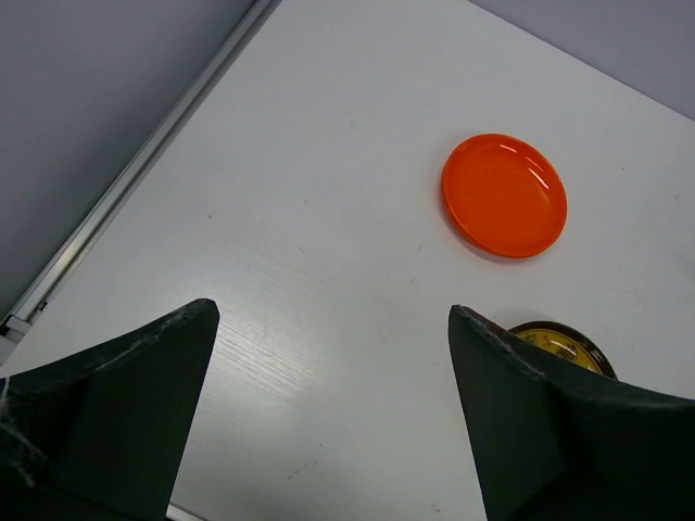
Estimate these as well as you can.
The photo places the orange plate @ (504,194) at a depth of 48.8 cm.
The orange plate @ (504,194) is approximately 15.2 cm in width.
